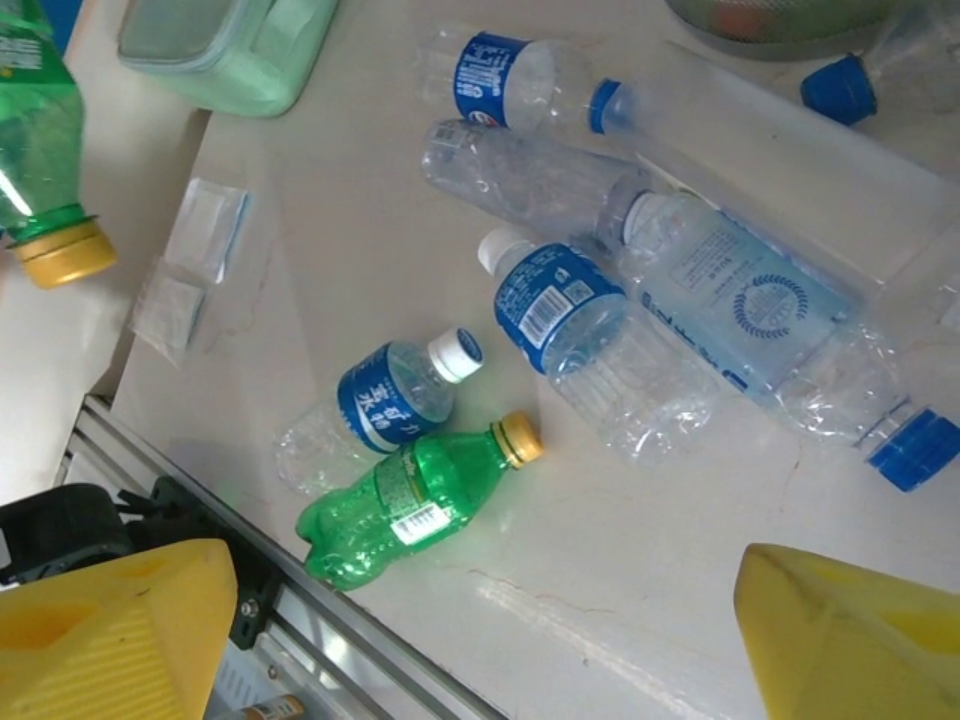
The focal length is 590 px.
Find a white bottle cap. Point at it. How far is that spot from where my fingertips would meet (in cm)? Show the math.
Where the fingertips would meet: pixel (485, 570), depth: about 9.4 cm
White bottle cap: pixel (455, 353), depth: about 35.2 cm
Forward = object depth - fingertip depth = 35.2 - 9.4 = 25.8 cm
Right of the fingertips: about -1.4 cm
Down from the fingertips: about -3.8 cm
Straight-line distance = sqrt(forward^2 + right^2 + down^2) = sqrt(25.8^2 + (-1.4)^2 + (-3.8)^2) = 26.1 cm
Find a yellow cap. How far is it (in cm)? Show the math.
Pixel: (71, 254)
Edges: (56, 232), (74, 280)
Size in the image = sqrt((74 - 56)^2 + (280 - 232)^2) = 51 px
Real size: about 1.8 cm
Distance from the camera = focal length * real size / size in the image = 590 * 1.8 / 51 = 20.8 cm
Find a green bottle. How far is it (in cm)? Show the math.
Pixel: (425, 491)
Edges: (306, 560), (531, 431)
Size in the image = sqrt((531 - 306)^2 + (560 - 431)^2) = 259 px
Real size: about 15.7 cm
Distance from the camera = focal length * real size / size in the image = 590 * 15.7 / 259 = 35.8 cm
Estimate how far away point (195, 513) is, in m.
0.52
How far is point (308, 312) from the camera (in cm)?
50.4
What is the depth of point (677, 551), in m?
0.30
